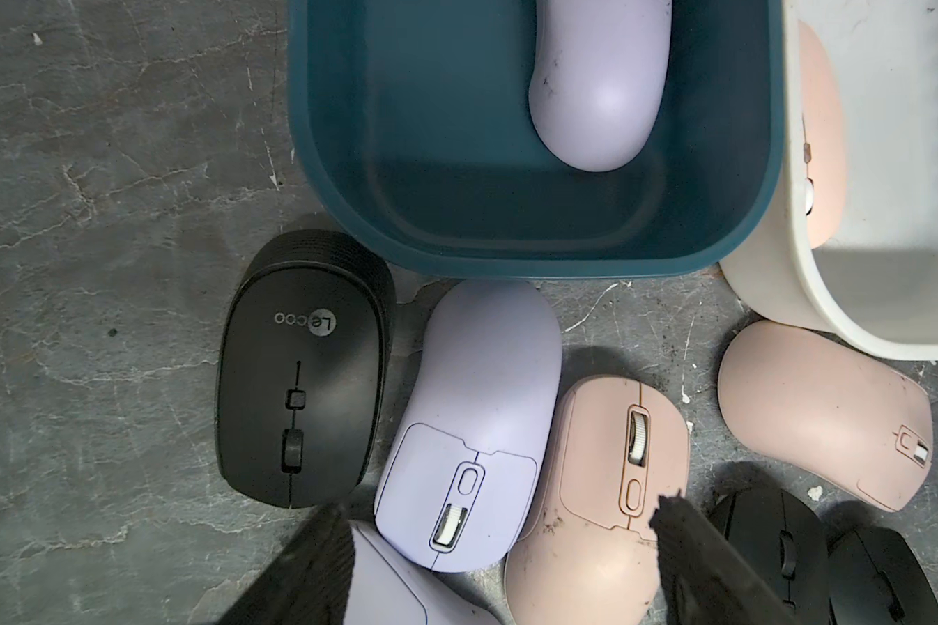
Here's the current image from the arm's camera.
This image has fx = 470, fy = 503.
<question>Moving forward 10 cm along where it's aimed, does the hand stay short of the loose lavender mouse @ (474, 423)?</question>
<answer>No.</answer>
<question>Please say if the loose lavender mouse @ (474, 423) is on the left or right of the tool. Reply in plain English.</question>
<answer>I'm going with left.</answer>
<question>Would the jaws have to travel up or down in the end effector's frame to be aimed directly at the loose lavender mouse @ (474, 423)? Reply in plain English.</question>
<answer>You'd move down.</answer>
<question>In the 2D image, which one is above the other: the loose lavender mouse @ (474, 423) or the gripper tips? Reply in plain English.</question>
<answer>In the 2D image, the loose lavender mouse @ (474, 423) is above the gripper tips.</answer>
